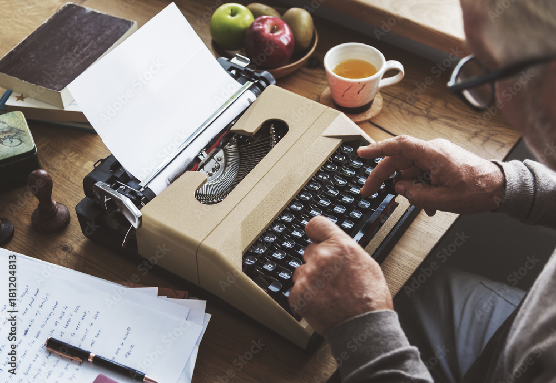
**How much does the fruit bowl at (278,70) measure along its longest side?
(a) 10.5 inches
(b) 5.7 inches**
(b)

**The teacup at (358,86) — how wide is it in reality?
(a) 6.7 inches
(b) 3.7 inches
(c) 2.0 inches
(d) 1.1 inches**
(b)

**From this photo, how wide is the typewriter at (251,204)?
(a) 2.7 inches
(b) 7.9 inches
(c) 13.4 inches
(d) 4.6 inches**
(c)

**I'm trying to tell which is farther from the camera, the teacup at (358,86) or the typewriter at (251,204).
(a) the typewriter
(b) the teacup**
(b)

